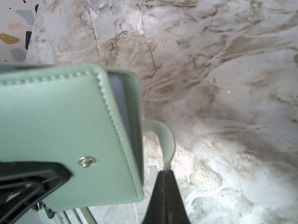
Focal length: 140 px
How much should the hand move up or down, in its own frame, to line up with the small metal snap stud near (x=86, y=161)? Tell me briefly.
About 2.3 centimeters up.

Give the lateral move that would center the gripper on the small metal snap stud near (x=86, y=161). Tell me briefly.
Best guess: 4.2 centimeters to the left.

